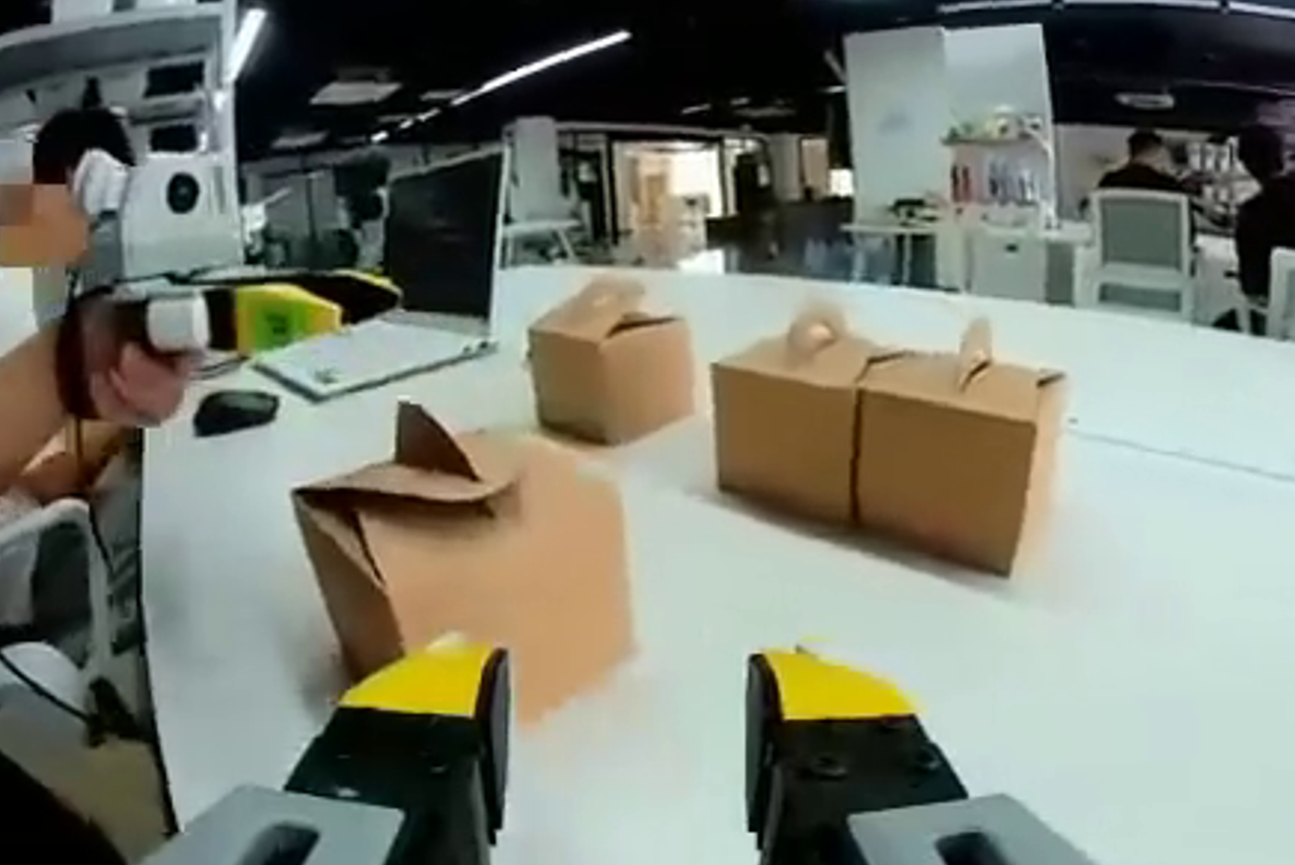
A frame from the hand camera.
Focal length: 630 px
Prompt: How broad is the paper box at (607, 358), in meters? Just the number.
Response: 0.128

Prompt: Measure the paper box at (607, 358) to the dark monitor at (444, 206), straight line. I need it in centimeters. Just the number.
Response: 53.1

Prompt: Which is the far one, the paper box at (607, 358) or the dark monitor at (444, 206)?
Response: dark monitor

